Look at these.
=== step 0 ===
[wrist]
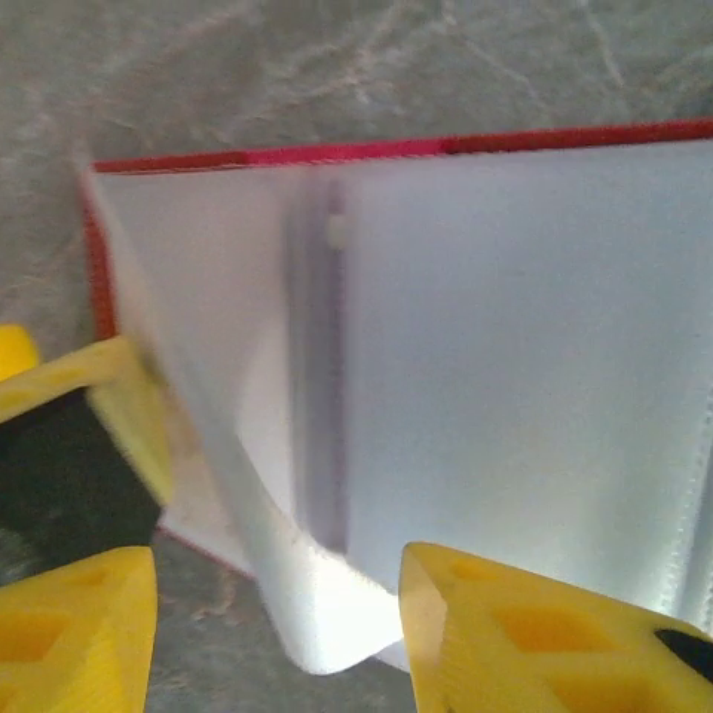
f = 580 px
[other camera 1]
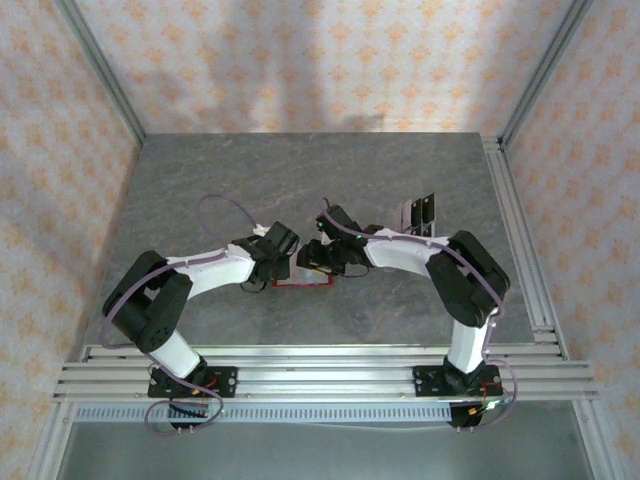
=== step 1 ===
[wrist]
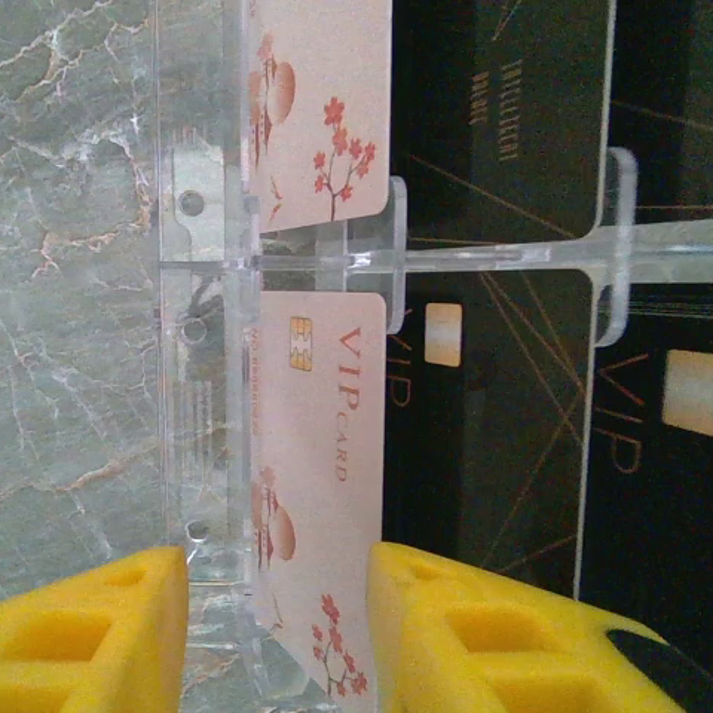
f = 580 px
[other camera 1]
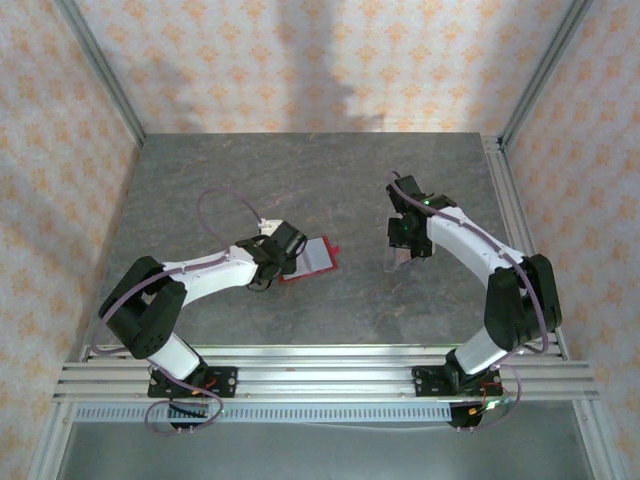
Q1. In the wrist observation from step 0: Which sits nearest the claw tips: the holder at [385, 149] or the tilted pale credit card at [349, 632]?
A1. Out of the holder at [385, 149] and the tilted pale credit card at [349, 632], the TCP is closer to the tilted pale credit card.

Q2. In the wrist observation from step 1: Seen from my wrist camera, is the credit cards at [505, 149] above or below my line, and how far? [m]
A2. The up/down move of the end effector in its own frame that lines it up with the credit cards at [505, 149] is 0.062 metres up.

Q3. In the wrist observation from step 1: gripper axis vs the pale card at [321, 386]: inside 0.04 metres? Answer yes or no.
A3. Yes

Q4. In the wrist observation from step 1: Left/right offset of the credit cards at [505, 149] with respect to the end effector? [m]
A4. Laterally, the credit cards at [505, 149] lies away from the gripper tips by 0.036 metres to the right.

